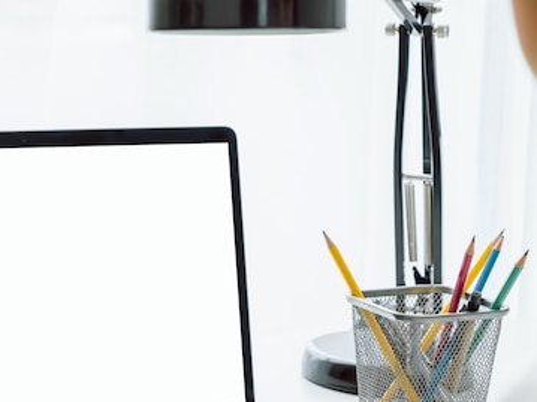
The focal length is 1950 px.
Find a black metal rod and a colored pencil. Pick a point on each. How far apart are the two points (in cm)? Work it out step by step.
Black metal rod: at (400, 156), depth: about 158.8 cm
Colored pencil: at (374, 326), depth: about 139.0 cm
Gap across the image: about 14.7 cm
Depth gap = 158.8 - 139.0 = 19.8 cm
Distance = sqrt(gap across the image^2 + depth gap^2) = sqrt(14.7^2 + 19.8^2) = 24.7 cm
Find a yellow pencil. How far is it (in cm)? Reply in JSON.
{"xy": [445, 310], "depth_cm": 141.6}
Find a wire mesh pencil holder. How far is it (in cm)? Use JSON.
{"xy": [422, 365], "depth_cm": 137.1}
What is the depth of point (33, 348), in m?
1.380
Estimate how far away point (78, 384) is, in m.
1.385
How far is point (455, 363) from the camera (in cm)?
137.5
